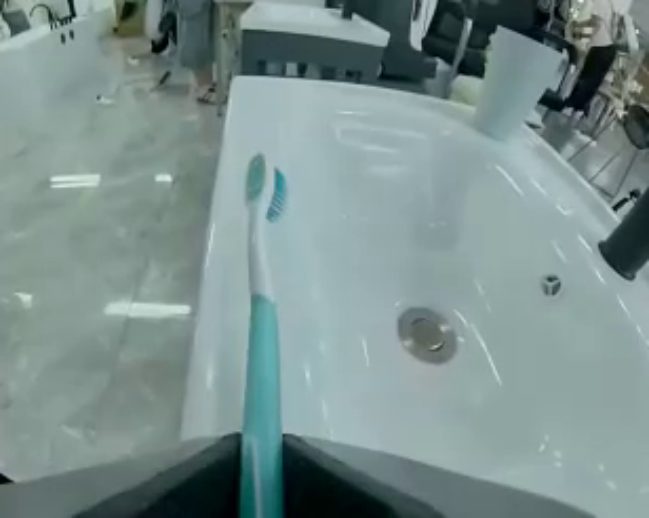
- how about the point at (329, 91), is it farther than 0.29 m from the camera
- Yep
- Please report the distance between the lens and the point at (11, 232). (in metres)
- ~0.99 m
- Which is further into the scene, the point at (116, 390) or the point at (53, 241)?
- The point at (53, 241)
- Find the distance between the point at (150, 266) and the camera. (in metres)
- ~1.05 m
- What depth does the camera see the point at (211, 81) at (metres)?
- ~2.05 m
